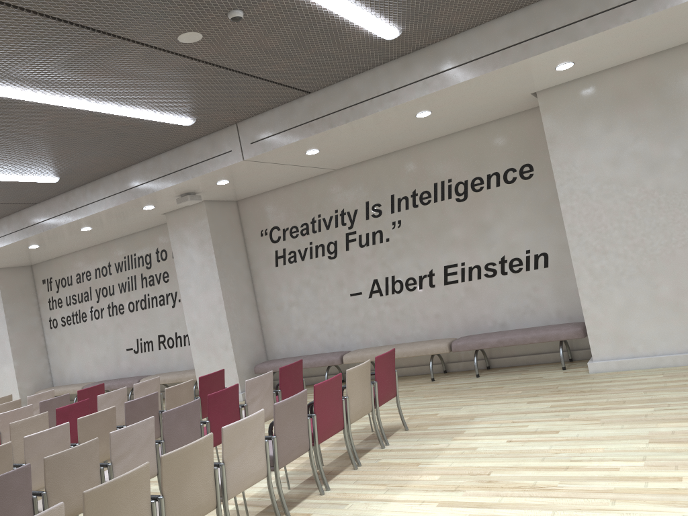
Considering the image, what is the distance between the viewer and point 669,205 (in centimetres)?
672

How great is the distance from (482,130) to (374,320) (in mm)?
3430

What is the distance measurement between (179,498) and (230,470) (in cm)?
48

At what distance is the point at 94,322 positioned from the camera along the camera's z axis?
13.5 m

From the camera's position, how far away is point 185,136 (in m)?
8.01

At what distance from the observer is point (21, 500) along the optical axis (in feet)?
13.4

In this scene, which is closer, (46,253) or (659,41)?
(659,41)

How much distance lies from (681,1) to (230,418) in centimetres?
564

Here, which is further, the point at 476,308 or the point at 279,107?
the point at 476,308

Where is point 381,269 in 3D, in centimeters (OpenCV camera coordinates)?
(60, 17, 962)

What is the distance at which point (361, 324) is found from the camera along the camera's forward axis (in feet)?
32.4

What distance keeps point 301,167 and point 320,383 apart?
4.73m

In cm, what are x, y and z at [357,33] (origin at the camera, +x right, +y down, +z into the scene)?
(13, -216, 572)

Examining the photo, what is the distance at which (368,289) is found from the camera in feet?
32.0

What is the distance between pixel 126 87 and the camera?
5.92 metres

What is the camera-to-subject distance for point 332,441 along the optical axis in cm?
652

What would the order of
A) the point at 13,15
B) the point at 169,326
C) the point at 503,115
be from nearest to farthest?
the point at 13,15, the point at 503,115, the point at 169,326

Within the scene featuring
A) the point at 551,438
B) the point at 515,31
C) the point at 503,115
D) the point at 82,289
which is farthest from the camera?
the point at 82,289

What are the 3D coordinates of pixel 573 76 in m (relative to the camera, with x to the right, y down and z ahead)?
(2.67, -2.12, 6.93)

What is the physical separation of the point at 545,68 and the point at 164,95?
4.08 metres

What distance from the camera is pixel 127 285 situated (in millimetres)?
12793

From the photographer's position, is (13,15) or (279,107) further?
(279,107)

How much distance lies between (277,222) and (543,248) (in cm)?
461
